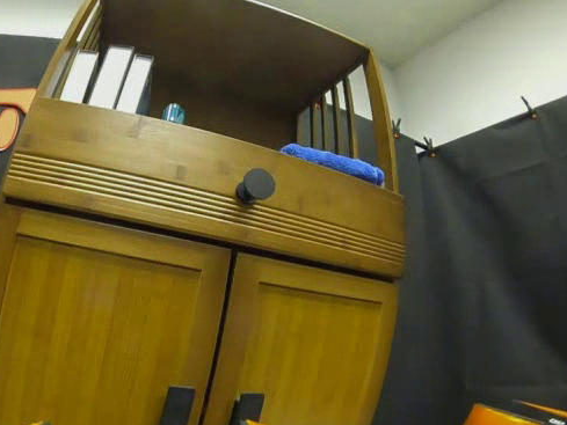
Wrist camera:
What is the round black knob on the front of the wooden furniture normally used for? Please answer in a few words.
Pulling the drawer open.
Distance of the brown bamboo double-door shoe cabinet @ 174,287 from the lens?
Approx. 39.5 centimetres.
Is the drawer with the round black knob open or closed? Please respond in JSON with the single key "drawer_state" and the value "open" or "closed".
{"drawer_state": "closed"}
What's the depth to the spot at 389,57?
Approx. 249.2 centimetres.
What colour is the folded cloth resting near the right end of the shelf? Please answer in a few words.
Bright blue.
